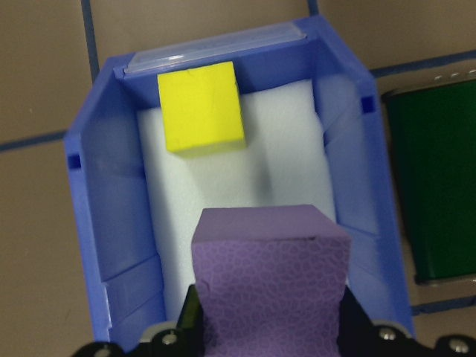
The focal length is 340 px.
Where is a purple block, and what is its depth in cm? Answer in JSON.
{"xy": [270, 264], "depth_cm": 13.4}
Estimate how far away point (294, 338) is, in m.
0.140
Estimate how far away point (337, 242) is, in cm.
13.3
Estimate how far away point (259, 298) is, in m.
0.136
